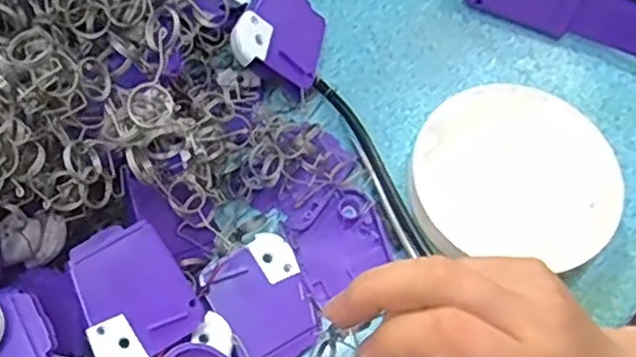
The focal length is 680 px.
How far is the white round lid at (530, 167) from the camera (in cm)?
36.6
